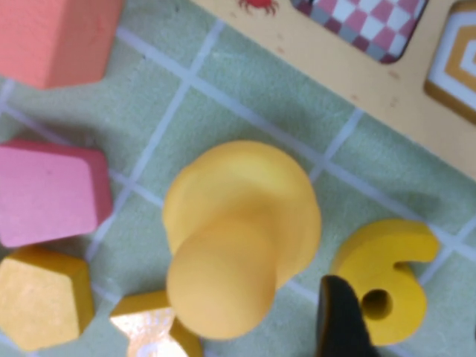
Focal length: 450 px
Could you tell me the width of the rounded rubber duck in cm? A rough figure will do.
5 cm.

i need the depth for the rounded rubber duck
Answer in cm. A rough figure will do.
12 cm.

